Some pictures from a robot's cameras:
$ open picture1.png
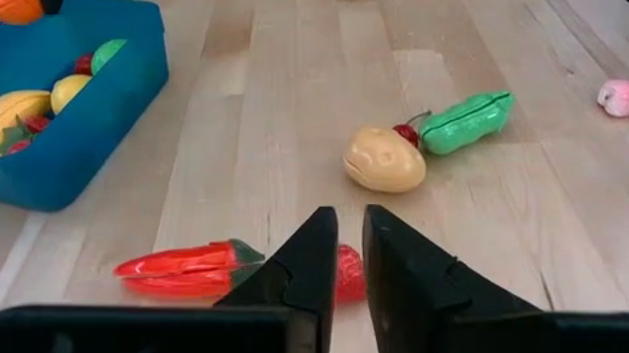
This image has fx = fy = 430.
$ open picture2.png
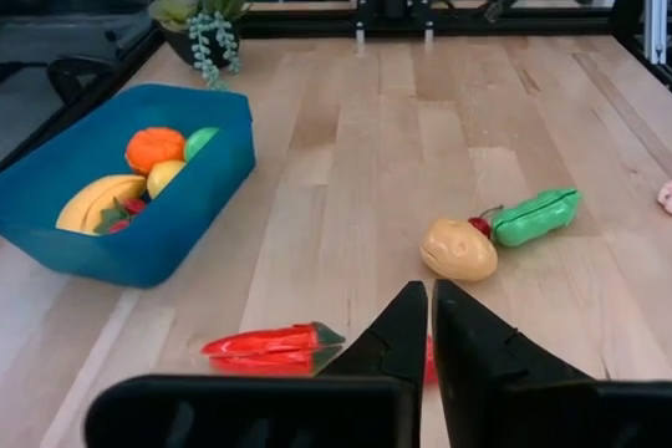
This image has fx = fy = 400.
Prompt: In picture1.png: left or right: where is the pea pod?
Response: right

